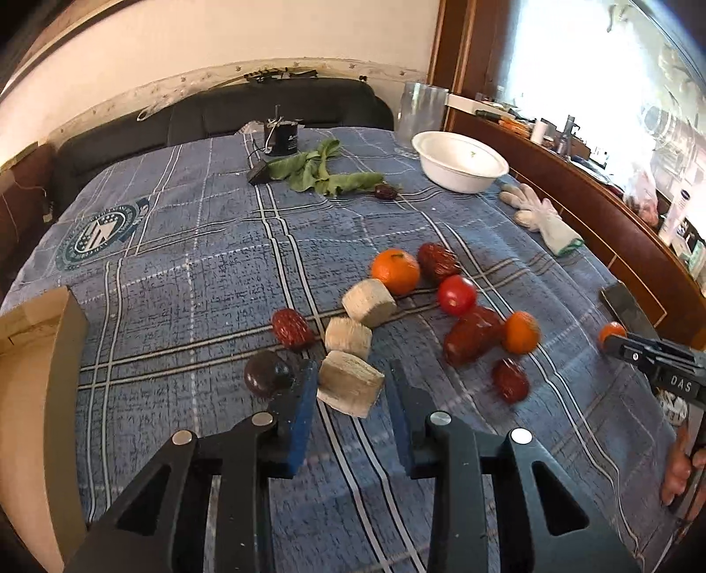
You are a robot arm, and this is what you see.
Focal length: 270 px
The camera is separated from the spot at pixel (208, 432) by 11.7 centimetres.
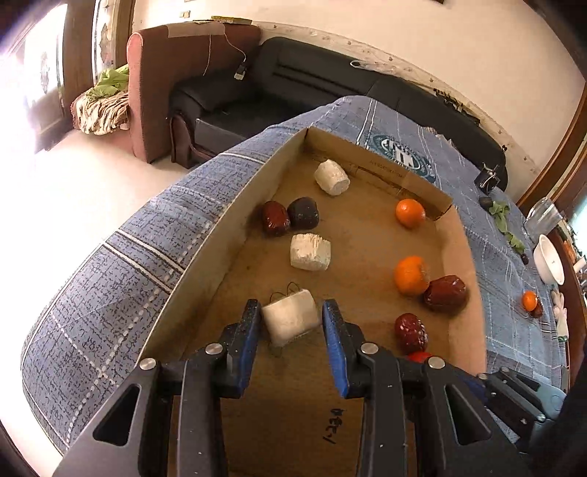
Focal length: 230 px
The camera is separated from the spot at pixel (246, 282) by 14.0 centimetres.
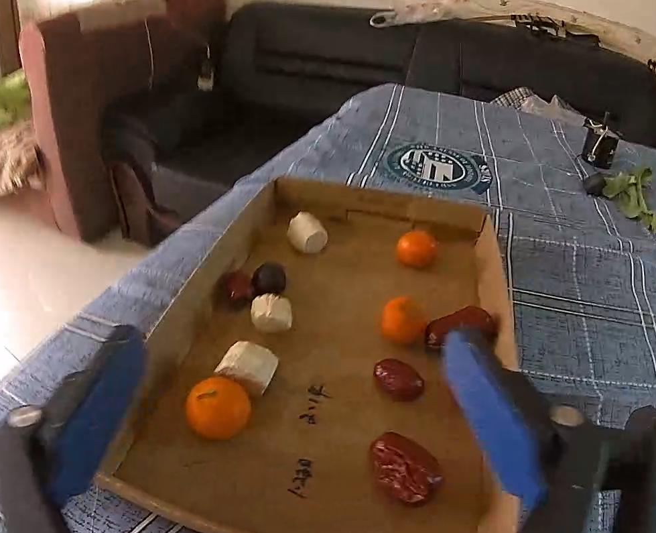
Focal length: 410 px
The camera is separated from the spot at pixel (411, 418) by 23.0 centimetres.
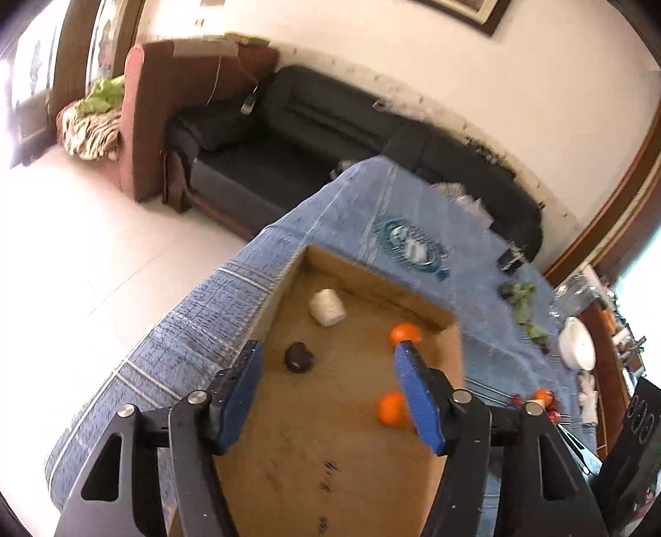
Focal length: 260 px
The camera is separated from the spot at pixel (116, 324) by 76.2 centimetres.
